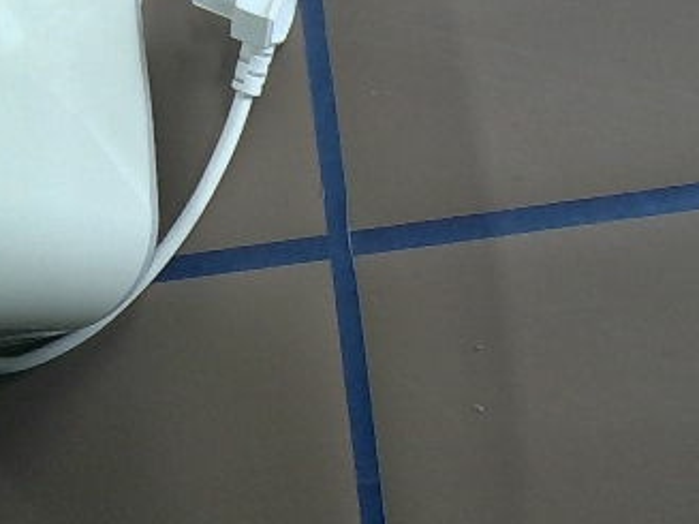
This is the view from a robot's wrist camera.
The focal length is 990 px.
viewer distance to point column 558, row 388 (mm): 369
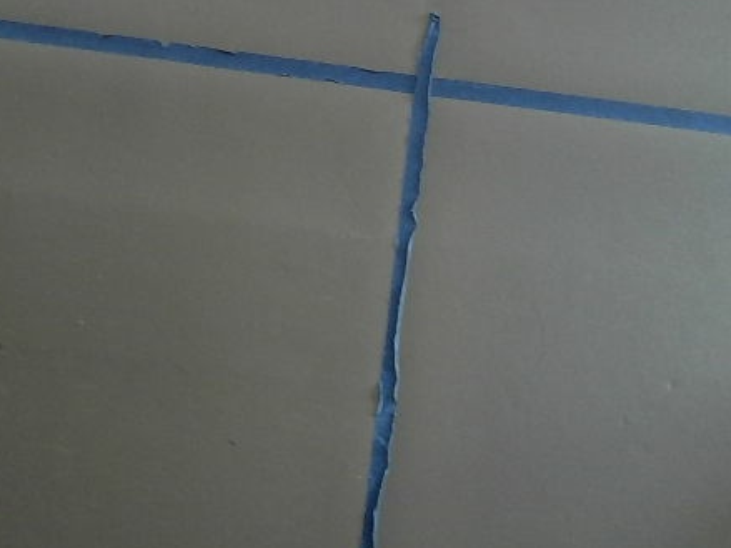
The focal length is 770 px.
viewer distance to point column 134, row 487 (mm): 384
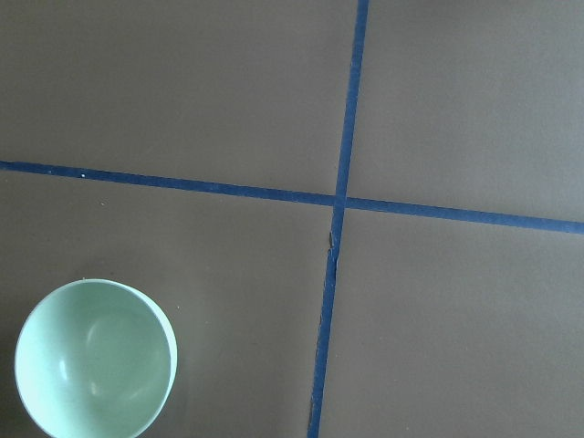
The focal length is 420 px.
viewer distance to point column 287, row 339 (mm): 387
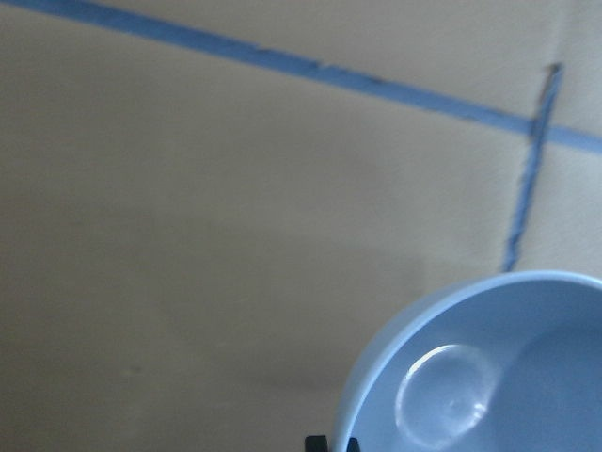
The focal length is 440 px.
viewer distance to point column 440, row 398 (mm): 198
